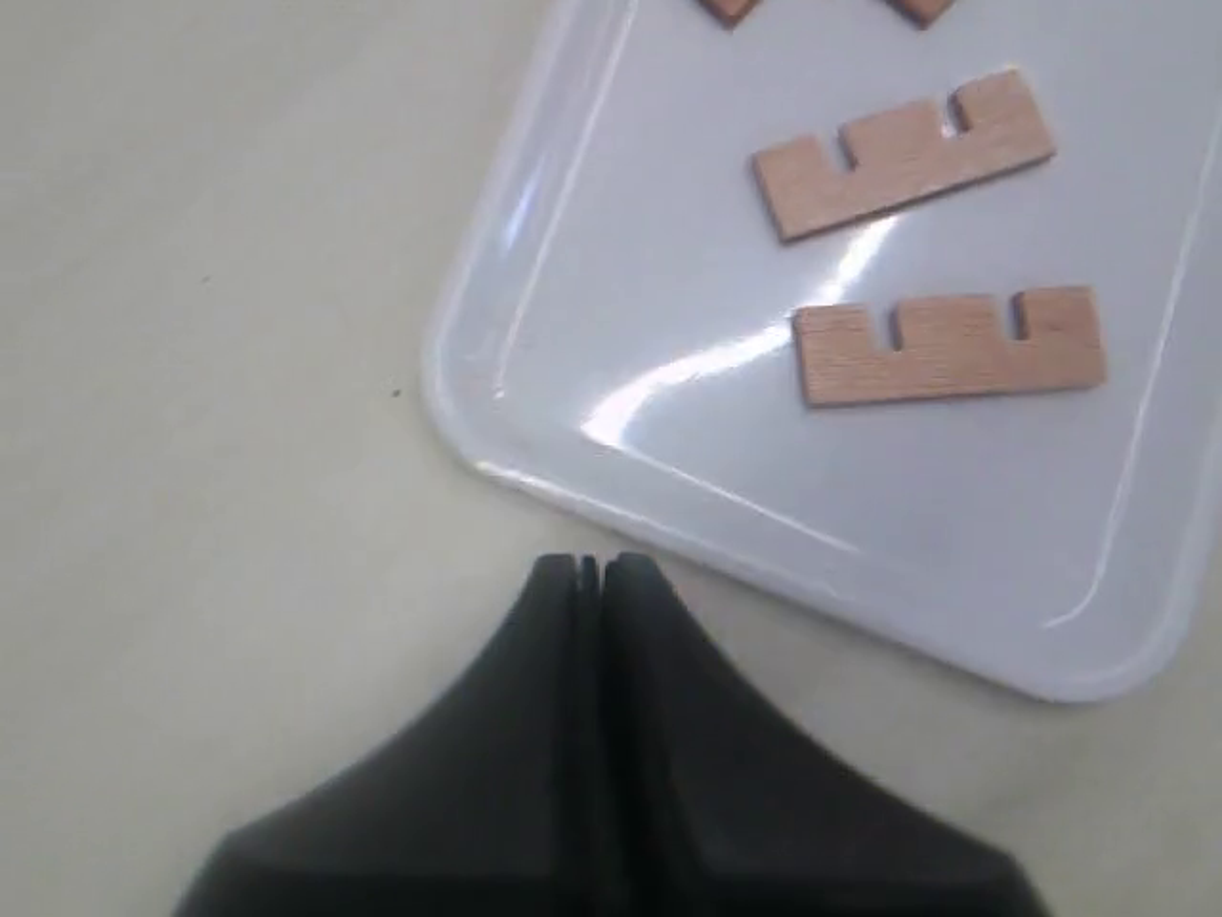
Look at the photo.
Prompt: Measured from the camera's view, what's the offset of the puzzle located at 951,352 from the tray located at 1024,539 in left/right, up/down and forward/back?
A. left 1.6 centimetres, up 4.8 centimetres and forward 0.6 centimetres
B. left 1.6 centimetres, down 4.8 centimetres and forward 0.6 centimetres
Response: A

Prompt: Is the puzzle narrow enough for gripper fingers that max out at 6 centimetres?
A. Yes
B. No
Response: A

